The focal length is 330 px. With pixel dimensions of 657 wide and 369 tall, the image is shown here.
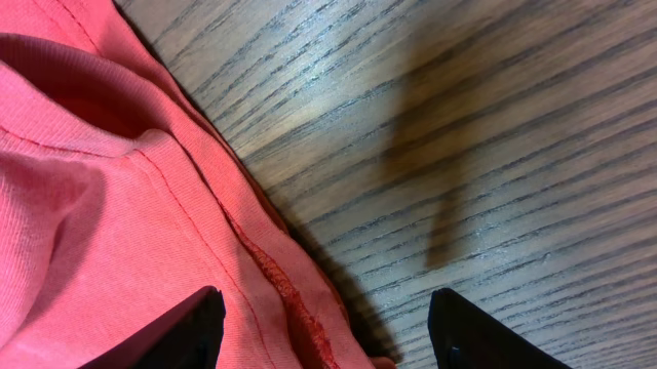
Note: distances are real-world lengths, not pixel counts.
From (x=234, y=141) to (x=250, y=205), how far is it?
2.1cm

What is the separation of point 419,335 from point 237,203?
7.8 cm

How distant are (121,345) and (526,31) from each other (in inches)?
4.32

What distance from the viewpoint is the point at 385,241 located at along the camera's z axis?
0.106 metres

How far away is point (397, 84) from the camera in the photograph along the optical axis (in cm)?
8.9

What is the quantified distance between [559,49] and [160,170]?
115mm

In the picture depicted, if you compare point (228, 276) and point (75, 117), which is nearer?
point (75, 117)

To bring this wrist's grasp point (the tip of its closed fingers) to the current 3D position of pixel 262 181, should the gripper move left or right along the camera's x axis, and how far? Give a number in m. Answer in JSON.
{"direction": "left", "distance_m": 0.020}

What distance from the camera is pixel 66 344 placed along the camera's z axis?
14.6 cm

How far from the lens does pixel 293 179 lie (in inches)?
4.10

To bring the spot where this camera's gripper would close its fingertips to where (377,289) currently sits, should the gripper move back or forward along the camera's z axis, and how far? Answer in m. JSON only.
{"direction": "forward", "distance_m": 0.019}

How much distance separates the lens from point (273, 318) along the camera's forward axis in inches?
4.60

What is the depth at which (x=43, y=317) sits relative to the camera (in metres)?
0.140

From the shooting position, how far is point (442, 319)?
8.5 centimetres

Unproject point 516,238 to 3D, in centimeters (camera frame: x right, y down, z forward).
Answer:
(5.7, 1.6, 9.8)

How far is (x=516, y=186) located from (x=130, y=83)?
0.114 m

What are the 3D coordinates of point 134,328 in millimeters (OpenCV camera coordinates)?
(-79, 61, 137)

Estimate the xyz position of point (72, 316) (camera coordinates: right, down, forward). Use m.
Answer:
(-0.107, 0.056, 0.139)

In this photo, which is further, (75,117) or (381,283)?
(381,283)

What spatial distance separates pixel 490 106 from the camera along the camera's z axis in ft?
0.284

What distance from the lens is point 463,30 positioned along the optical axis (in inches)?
3.20

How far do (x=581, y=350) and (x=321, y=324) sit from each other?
0.281 feet

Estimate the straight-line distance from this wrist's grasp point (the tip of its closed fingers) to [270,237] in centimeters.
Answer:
2.8

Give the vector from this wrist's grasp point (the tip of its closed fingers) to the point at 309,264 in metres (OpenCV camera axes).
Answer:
(-0.005, -0.008, 0.015)
